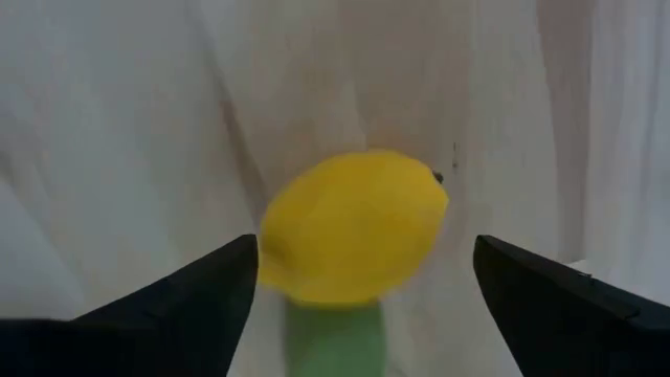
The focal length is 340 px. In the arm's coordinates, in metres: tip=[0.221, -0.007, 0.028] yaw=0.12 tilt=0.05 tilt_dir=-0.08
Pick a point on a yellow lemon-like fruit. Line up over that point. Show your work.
Yellow lemon-like fruit: pixel (352, 220)
Spot straight below the gripper: (367, 228)
Gap right in the image ~ -0.006 m
Gap up in the image ~ 0.003 m
Image right, in the arm's axes = (cos(yaw), sin(yaw)) = (cos(0.12), sin(0.12)) = (0.993, 0.120)
Image up, in the arm's axes = (-sin(yaw), cos(yaw)) = (-0.120, 0.993)
Move = gap right * image right + gap up * image up = -0.006 * (0.993, 0.120) + 0.003 * (-0.120, 0.993) = (-0.006, 0.002) m
New position = tip + move = (0.221, -0.007) + (-0.006, 0.002) = (0.215, -0.005) m
Distance to move = sqrt((-0.006)**2 + 0.002**2) = 0.006 m
Already lined up (within 0.02 m)? 0.006 < 0.02, so yes
